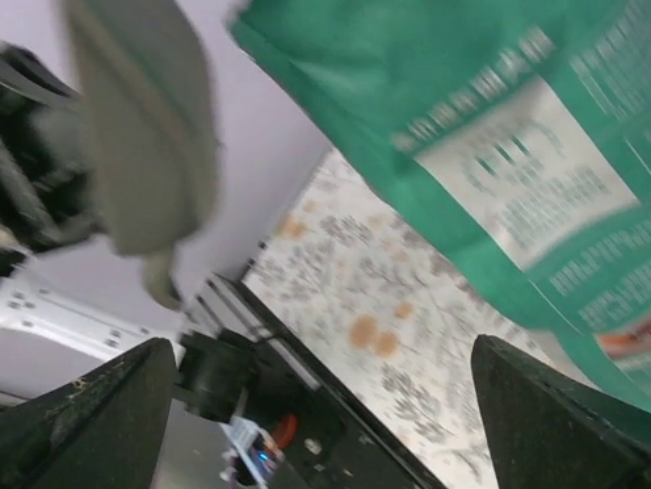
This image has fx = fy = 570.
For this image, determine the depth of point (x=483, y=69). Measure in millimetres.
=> 184 mm
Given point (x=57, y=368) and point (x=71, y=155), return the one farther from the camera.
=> point (x=57, y=368)
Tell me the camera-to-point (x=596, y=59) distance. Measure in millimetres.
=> 183 mm
